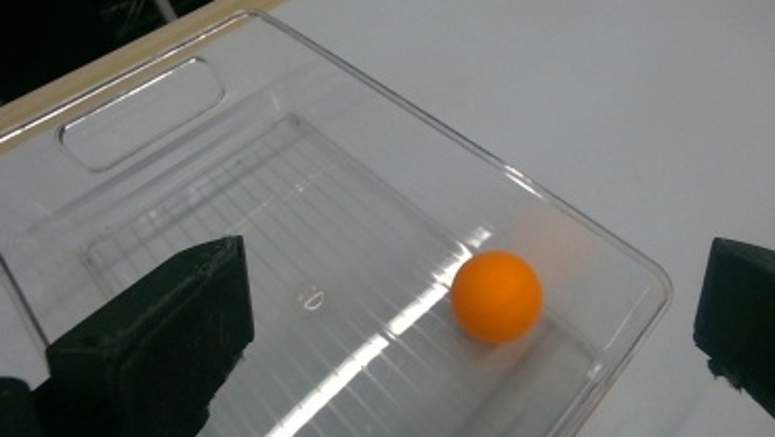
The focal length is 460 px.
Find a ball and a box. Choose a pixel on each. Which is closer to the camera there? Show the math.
Ball: at (496, 295), depth ≈ 18.5 cm
Box: at (580, 223), depth ≈ 24.8 cm
Depths: 18.5 < 24.8
Closer to the camera: ball
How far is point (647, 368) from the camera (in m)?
0.204
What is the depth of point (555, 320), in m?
0.219
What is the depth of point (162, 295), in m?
0.064
